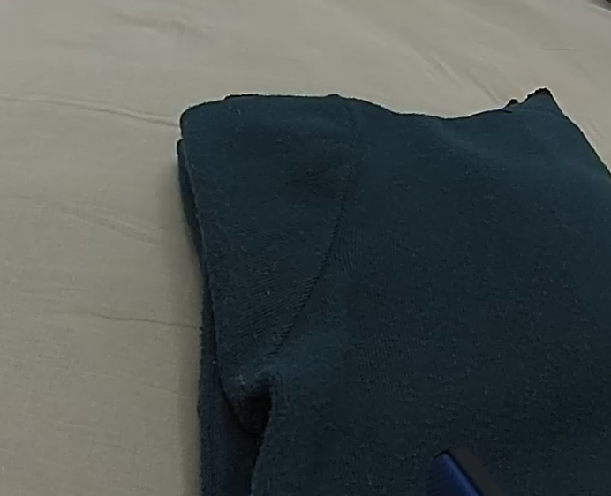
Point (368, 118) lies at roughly 31.0 cm from the camera.
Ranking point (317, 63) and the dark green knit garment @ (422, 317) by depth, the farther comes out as point (317, 63).
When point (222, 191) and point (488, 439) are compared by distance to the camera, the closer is point (488, 439).
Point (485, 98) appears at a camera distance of 37.8 cm.
